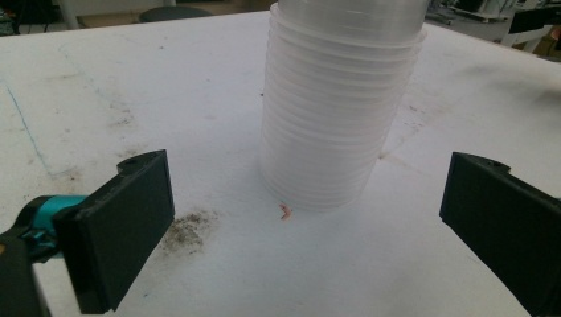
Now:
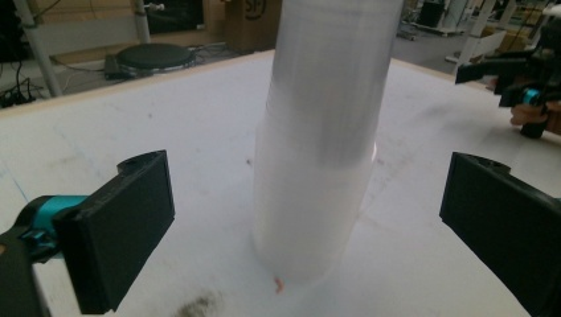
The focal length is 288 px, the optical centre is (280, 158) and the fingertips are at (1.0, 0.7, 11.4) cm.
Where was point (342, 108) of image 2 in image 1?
out of view
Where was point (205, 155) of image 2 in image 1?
[215, 85]
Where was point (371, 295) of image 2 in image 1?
[394, 232]
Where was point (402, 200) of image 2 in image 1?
[437, 145]
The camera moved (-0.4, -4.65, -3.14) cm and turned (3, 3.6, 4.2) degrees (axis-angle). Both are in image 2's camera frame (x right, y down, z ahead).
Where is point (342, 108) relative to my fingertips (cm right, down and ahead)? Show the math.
Same point in image 1: out of view, so can't triangulate
Depth ≈ 13.1 cm
Right of the camera = (x - centre x) × depth / focal length = (342 - 280) × 13.1 / 288 = 2.8 cm
Down from the camera = (y - centre y) × depth / focal length = (108 - 158) × 13.1 / 288 = -2.3 cm
From the fingertips = (right, down, depth) - fingertips = (2.8, -2.3, 13.1) - (1.0, 0.7, 11.4) = (1.8, -3.0, 1.7) cm
Between the fingers? no
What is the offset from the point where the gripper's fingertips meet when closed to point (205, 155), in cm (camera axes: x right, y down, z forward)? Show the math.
Same point in image 1: (215, 85)
Lens distortion: small
Corrected for the turn = (215, 85) rotated by (-3, -3.6, -4.2) degrees = (192, 105)
Shift in y = 105 - 155 = -50 px
Pixels from centre = 105 - 158 = -53 px
Depth = (focal length × move down - pixels from centre × move ahead) / shift = (288 × (-4.65) - (-53) × (-3.14)) / (-50) = (-1339.2 - 166.42) / (-50) = -1505.62 / (-50) = 30.1 cm
Right of the camera = (x - centre x) × depth / focal length = (205 - 280) × 30.1 / 288 = -7.8 cm
Down from the camera = (y - centre y) × depth / focal length = (155 - 158) × 30.1 / 288 = -0.3 cm
From the fingertips = (right, down, depth) - fingertips = (-7.8, -0.3, 30.1) - (1.0, 0.7, 11.4) = (-8.8, -1.0, 18.7) cm
Between the fingers? no
